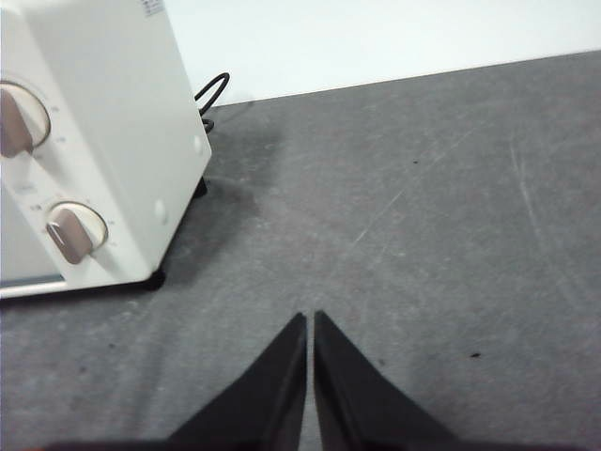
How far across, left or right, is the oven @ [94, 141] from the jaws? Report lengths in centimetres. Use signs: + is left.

+12.5

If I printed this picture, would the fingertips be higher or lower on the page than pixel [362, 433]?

higher

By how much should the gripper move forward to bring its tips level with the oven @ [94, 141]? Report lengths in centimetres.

14.4

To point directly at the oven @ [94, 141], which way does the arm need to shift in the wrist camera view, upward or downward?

up

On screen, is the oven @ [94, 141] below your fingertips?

no

